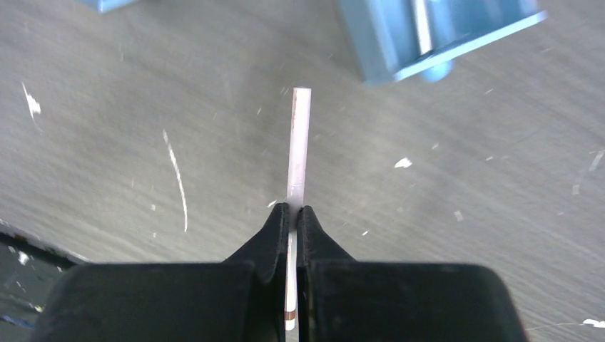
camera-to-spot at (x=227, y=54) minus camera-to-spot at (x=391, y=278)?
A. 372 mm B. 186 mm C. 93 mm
B

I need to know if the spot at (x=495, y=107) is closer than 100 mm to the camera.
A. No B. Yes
A

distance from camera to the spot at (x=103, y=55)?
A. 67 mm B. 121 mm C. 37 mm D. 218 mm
D

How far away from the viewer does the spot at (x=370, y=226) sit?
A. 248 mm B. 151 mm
A

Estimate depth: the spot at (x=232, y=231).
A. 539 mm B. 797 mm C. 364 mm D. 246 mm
D

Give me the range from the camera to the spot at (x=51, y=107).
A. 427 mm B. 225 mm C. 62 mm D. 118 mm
B

